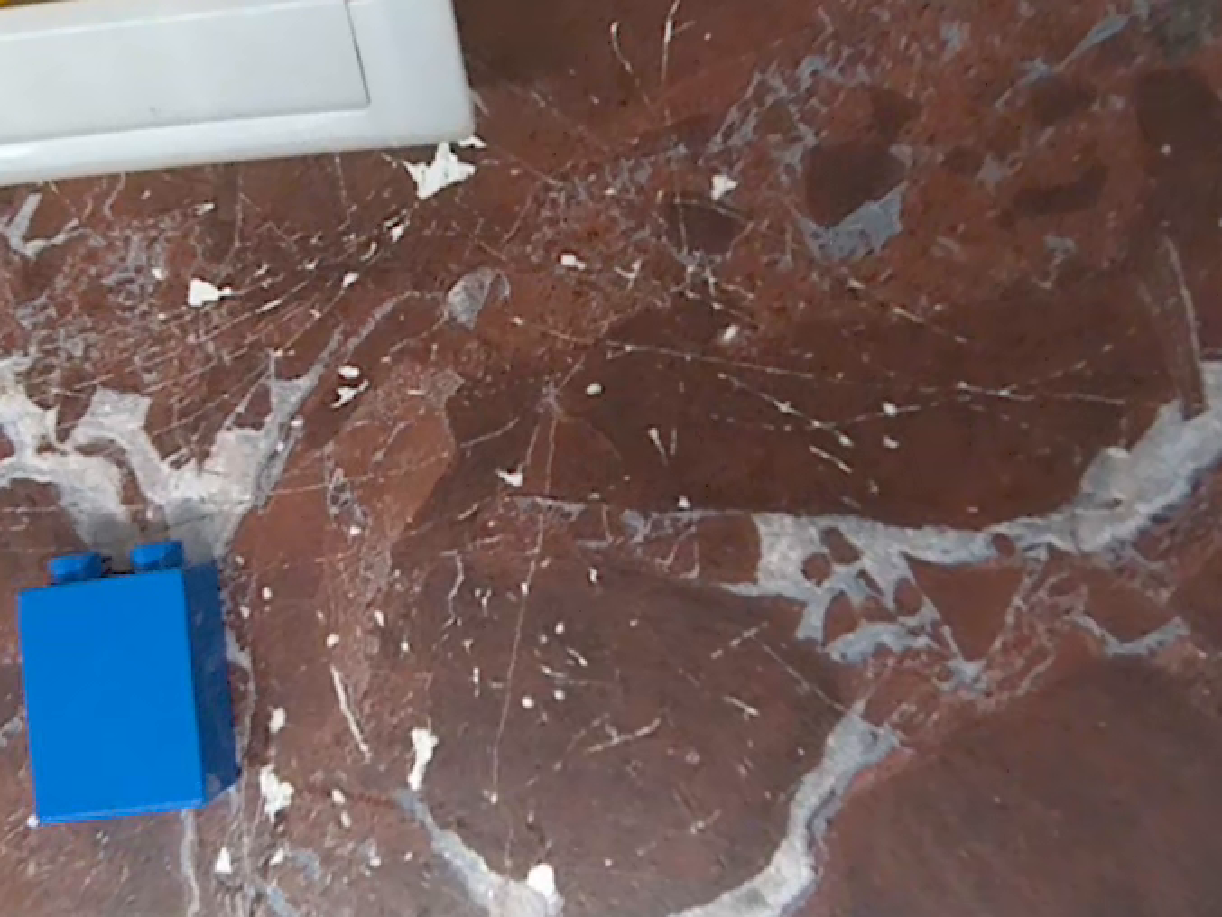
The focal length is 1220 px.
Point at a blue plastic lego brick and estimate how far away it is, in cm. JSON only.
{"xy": [123, 639], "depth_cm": 21.3}
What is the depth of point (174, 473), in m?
0.231
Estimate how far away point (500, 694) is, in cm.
21.8
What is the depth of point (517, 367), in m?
0.222
